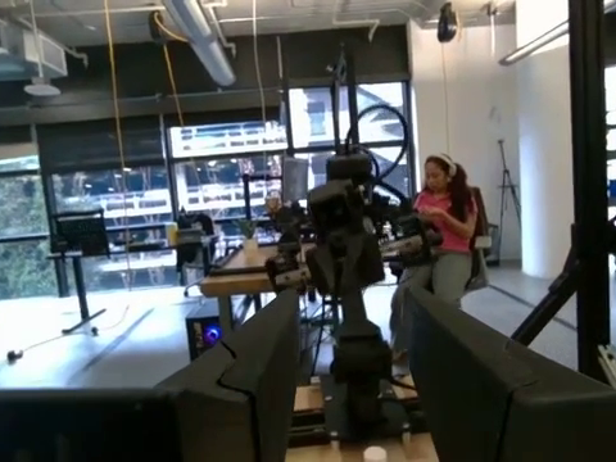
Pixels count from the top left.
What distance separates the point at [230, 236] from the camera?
4.44 m.

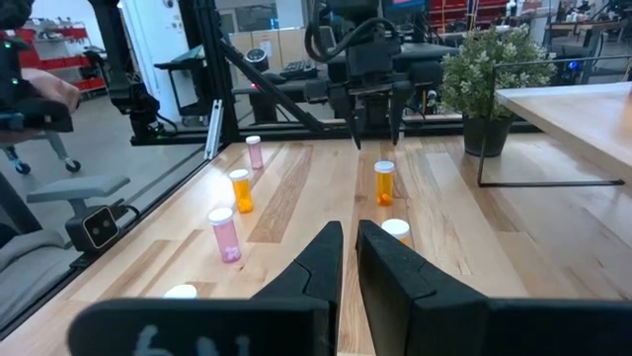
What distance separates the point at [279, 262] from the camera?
0.38 m.

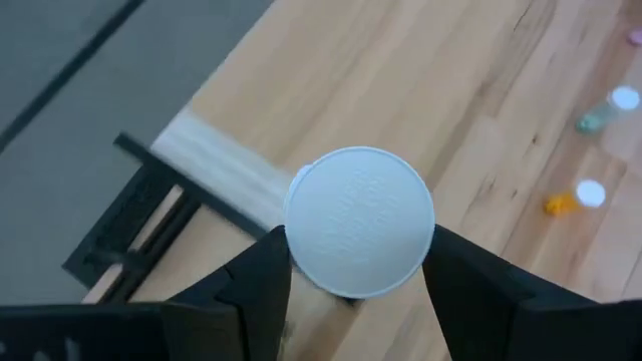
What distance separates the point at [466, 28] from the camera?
0.28 m.

